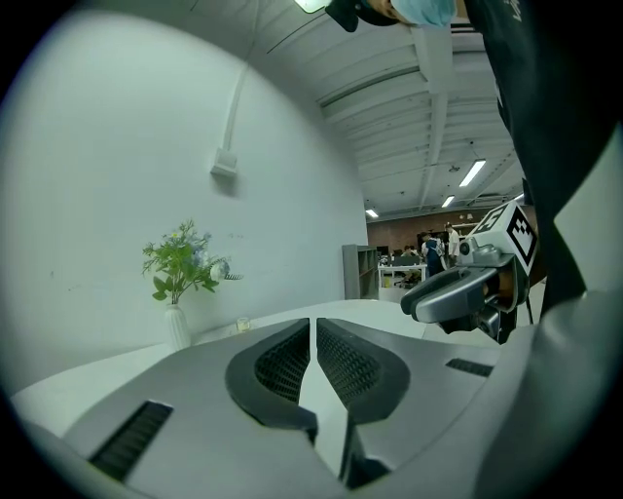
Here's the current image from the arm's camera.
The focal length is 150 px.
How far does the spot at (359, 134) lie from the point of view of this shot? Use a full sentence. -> From the lens, the spot at (359, 134) is about 1.95 m away.
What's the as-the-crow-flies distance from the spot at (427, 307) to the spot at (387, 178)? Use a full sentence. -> The segment joining the spot at (427, 307) and the spot at (387, 178) has a length of 4.14 m.
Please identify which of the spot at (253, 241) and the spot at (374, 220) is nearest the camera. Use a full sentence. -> Between the spot at (374, 220) and the spot at (253, 241), the nearer to the camera turns out to be the spot at (253, 241).
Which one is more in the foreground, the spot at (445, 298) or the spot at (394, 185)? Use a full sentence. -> Between the spot at (445, 298) and the spot at (394, 185), the one closer to the camera is the spot at (445, 298).
